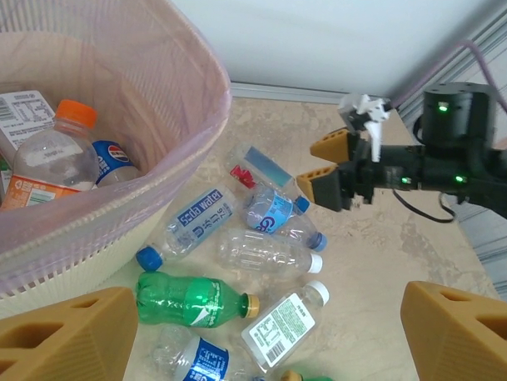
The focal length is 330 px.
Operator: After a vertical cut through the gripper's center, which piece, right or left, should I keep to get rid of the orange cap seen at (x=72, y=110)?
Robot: right
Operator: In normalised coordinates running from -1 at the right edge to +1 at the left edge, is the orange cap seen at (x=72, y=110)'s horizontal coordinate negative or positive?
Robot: positive
